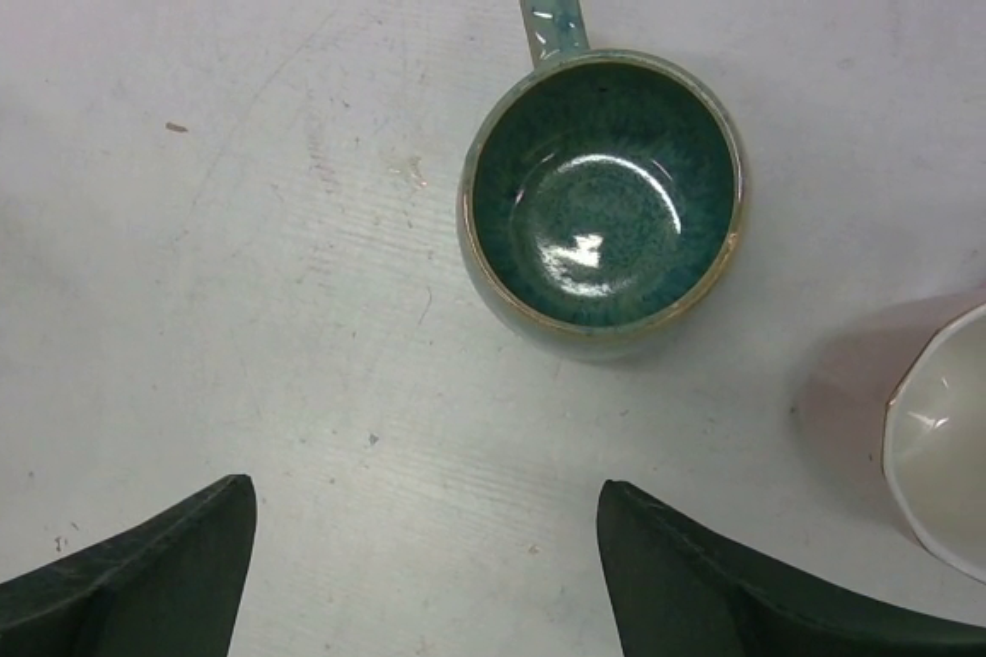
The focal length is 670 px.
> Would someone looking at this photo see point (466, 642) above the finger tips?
No.
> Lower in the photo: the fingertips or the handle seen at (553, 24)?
The fingertips.
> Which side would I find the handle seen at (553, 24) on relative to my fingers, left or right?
Right.
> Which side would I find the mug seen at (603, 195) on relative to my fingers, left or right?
Right.
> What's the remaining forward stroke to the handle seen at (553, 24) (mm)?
163 millimeters.
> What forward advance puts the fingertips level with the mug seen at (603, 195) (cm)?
17 centimeters.
